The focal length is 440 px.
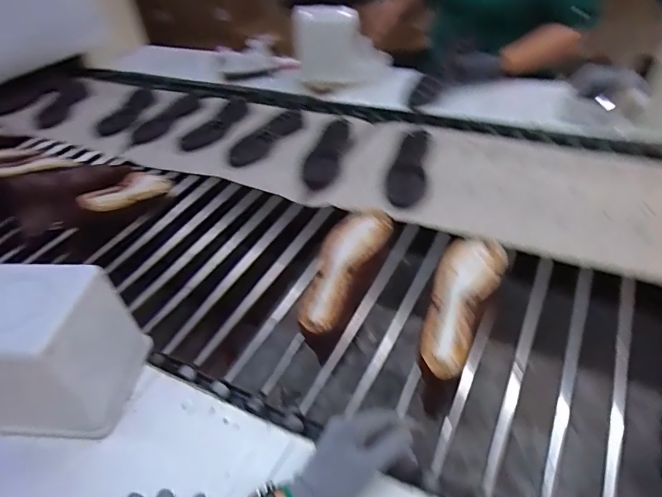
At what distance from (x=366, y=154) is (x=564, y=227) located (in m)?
0.42

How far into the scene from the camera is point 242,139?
42.86 inches

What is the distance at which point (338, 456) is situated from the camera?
0.44 metres

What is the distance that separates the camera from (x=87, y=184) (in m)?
0.88

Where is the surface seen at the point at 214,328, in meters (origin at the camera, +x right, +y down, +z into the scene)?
(-0.178, 0.121, 0.675)

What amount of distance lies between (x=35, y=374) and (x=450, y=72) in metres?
1.10

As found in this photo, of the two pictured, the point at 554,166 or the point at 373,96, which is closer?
the point at 554,166

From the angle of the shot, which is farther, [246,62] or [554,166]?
[246,62]

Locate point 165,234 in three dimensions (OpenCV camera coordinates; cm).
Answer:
(-32.1, -2.8, 85.9)

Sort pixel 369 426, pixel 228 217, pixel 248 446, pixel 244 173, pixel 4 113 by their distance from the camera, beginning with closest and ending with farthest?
pixel 369 426 < pixel 248 446 < pixel 228 217 < pixel 244 173 < pixel 4 113

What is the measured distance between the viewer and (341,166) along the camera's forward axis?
967 mm

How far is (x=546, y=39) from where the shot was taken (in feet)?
3.71

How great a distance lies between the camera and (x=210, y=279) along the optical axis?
0.77m

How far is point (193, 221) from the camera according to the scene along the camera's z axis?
34.44 inches

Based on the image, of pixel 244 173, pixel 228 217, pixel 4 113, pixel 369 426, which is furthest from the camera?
pixel 4 113

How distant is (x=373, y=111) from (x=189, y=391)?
82.5 centimetres

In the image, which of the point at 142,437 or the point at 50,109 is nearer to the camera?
the point at 142,437

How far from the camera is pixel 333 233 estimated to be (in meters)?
0.71

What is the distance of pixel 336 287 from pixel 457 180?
1.371ft

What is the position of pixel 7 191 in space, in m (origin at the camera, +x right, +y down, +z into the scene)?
(-0.638, -0.113, 0.874)

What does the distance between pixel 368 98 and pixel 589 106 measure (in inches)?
21.09

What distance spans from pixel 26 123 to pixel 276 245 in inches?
37.91

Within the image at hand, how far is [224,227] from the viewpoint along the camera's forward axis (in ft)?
2.86
